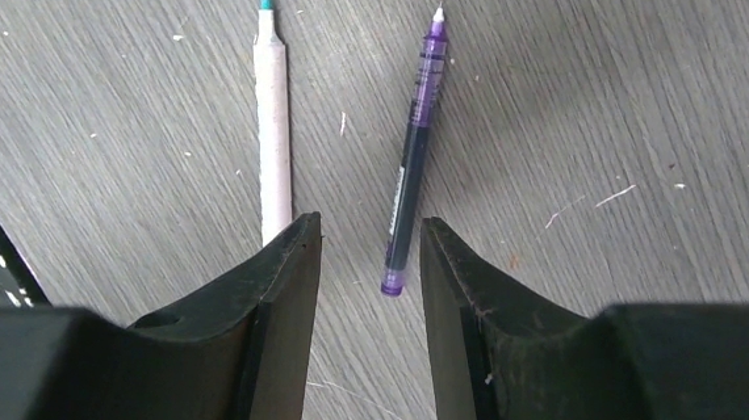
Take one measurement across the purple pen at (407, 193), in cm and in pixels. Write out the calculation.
True size ≈ 12.0 cm
Edge pixels: (389, 294), (441, 9)
Size in pixels = √((441 − 389)² + (294 − 9)²) = 290 px
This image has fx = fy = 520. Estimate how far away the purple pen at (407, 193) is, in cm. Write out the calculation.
Distance from the camera = focal length × true size / size in pixels = 520 × 12.0 / 290 = 21.5 cm
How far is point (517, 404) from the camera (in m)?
0.06
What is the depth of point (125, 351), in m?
0.04
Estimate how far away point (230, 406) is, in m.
0.06
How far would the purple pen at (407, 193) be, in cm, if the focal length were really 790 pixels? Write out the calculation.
Distance from the camera = focal length × true size / size in pixels = 790 × 12.0 / 290 = 32.7 cm
